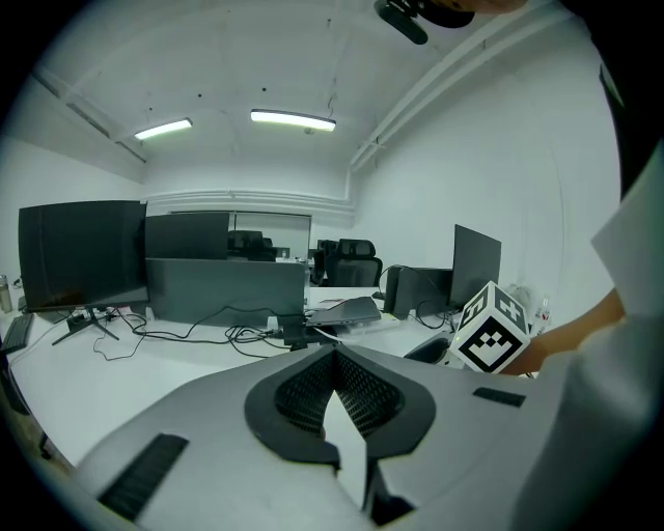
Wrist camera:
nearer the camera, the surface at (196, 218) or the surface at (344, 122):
The surface at (196, 218)
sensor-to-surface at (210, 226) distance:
25 inches
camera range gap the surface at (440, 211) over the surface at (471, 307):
52 inches
